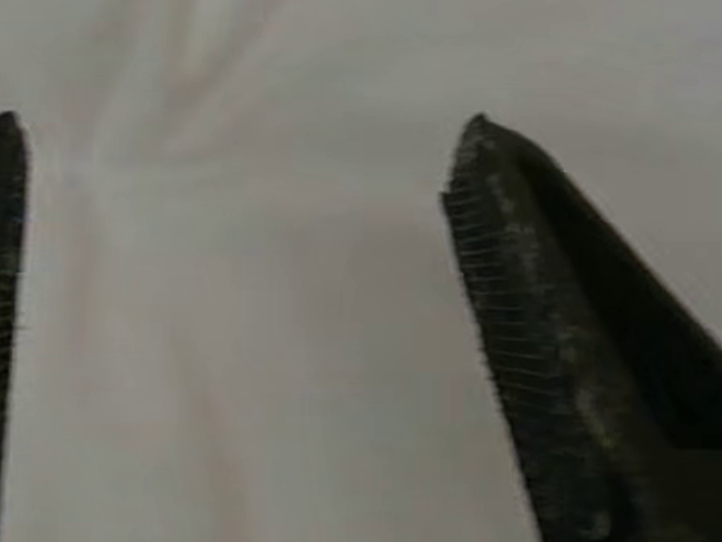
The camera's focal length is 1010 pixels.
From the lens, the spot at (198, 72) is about twenty-one centimetres away.
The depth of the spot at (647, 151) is twenty centimetres.
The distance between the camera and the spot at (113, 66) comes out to twenty-one centimetres.
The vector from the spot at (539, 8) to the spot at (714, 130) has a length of four centimetres.
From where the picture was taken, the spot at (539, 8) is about twenty-one centimetres away.
